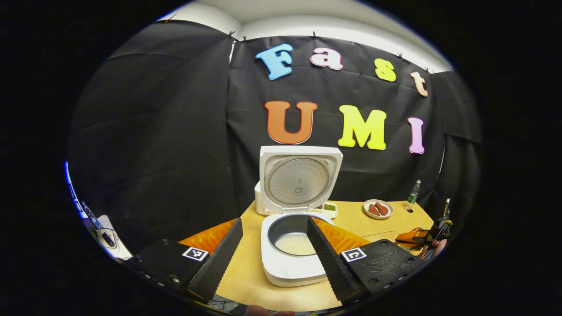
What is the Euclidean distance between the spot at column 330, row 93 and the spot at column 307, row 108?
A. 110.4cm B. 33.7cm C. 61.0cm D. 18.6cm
D
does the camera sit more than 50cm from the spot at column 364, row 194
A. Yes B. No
A
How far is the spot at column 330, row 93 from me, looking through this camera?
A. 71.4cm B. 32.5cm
A
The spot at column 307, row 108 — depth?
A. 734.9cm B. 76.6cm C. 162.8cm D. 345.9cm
B
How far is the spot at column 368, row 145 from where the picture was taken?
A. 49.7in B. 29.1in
B
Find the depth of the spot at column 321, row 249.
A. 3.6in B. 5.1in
A
